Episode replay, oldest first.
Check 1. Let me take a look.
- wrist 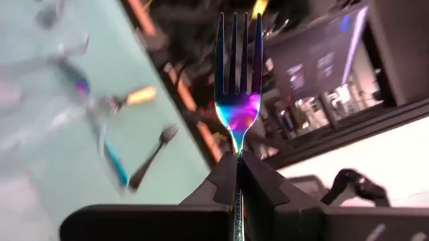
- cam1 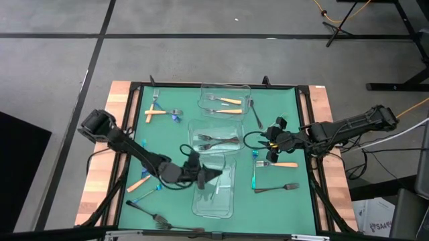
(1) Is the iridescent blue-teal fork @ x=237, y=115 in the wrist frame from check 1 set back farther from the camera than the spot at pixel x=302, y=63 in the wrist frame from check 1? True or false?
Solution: false
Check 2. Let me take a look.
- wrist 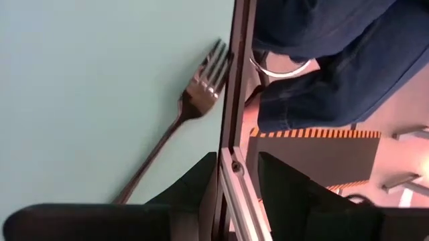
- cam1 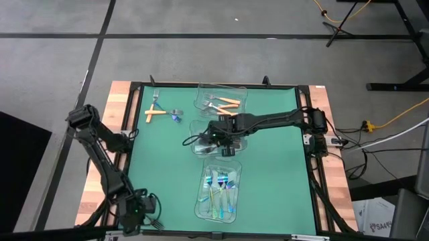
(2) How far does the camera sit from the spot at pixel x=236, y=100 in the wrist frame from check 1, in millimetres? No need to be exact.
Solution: 107 mm
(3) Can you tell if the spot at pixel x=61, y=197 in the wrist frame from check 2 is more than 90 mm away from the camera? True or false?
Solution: true
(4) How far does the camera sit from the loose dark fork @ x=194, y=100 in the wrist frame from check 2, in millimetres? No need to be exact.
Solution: 168 mm
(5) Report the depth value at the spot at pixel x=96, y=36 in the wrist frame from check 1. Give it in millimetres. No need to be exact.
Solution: 406 mm
